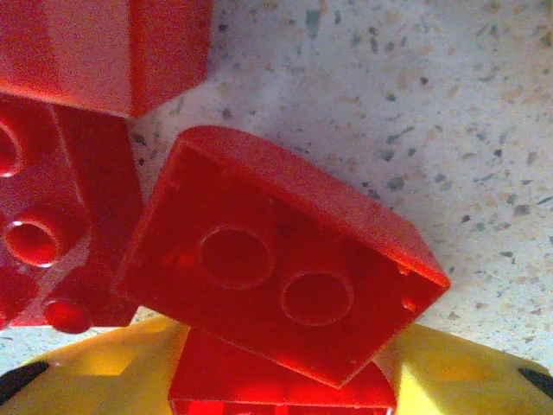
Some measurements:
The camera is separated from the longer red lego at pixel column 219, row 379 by 7 cm.
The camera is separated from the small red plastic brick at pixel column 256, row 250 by 6 cm.
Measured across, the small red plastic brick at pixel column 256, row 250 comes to 5 cm.
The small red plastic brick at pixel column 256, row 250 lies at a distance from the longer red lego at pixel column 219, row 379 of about 3 cm.
